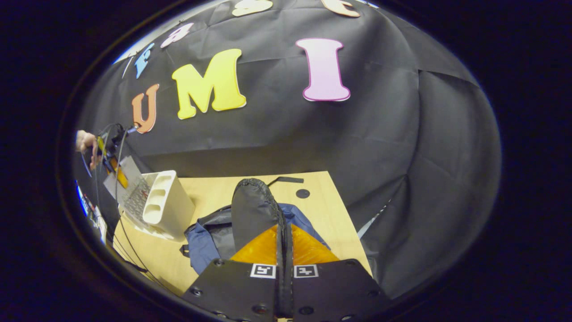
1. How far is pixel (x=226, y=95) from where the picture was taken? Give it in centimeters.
It's about 46 cm away.
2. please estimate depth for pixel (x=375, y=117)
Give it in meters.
I'd say 0.47 m.
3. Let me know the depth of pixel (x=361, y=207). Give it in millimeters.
I'd estimate 766 mm.
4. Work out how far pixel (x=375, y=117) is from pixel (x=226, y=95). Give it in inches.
About 23 in.
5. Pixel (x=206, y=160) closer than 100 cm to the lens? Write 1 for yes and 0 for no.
1
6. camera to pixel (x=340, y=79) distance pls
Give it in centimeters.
Roughly 39 cm.
